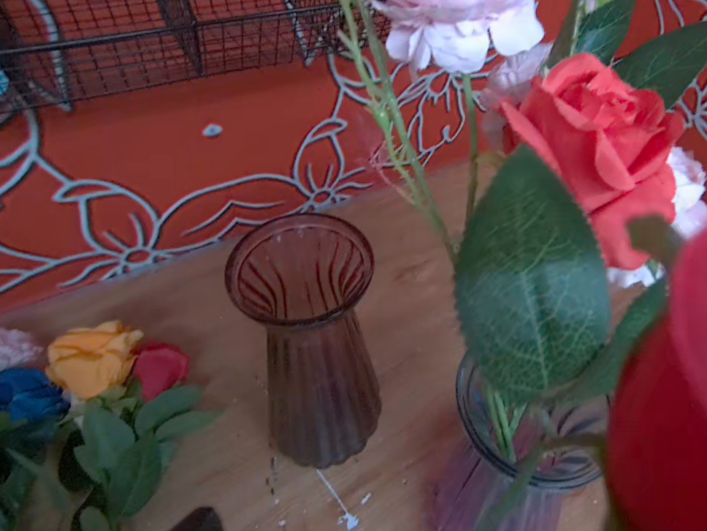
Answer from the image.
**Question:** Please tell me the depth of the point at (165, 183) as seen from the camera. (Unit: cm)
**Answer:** Around 62.8 centimetres.

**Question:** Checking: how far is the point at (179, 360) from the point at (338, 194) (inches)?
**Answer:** Around 12.7 inches.

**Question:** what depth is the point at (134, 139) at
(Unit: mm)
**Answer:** Around 582 millimetres.

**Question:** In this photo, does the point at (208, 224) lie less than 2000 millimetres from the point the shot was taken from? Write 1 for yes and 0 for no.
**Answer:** 1

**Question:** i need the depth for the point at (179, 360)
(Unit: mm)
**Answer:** Around 510 millimetres.

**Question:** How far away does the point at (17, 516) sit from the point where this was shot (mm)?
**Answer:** Around 477 millimetres.

